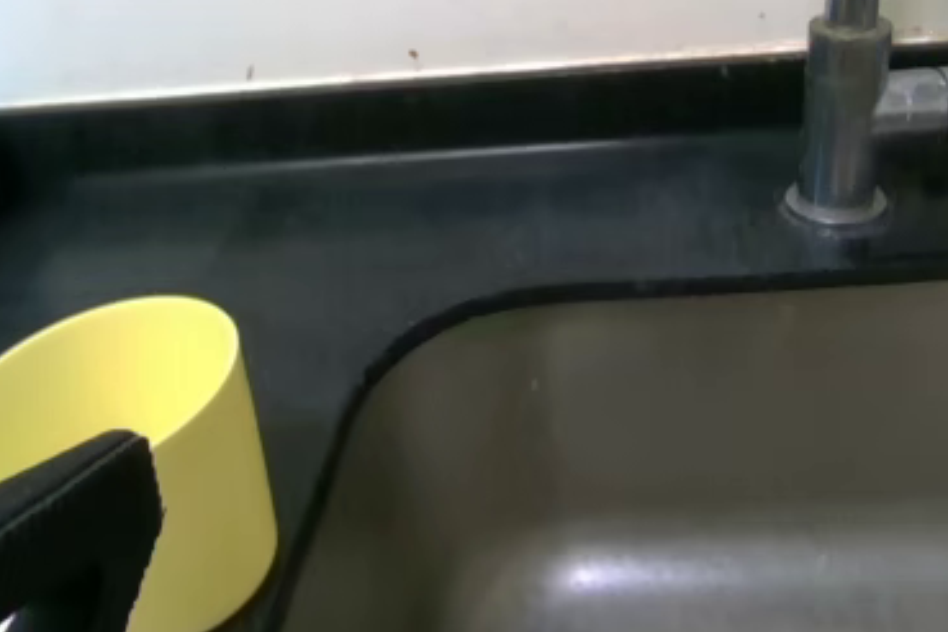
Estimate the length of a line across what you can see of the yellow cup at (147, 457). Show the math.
Real size ~ 9.9 cm
Opposite edges: (29, 339), (263, 574)
Apparent size = sqrt((263 - 29)**2 + (574 - 339)**2) = 332 px
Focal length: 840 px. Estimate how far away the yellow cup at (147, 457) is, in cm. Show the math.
Distance from the camera = focal length * real size / apparent size = 840 * 9.9 / 332 = 25.0 cm
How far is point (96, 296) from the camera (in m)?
0.413
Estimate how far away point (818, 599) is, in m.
0.435
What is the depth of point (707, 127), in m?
0.495
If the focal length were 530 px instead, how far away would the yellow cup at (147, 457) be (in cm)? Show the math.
Distance from the camera = focal length * real size / apparent size = 530 * 9.9 / 332 = 15.8 cm
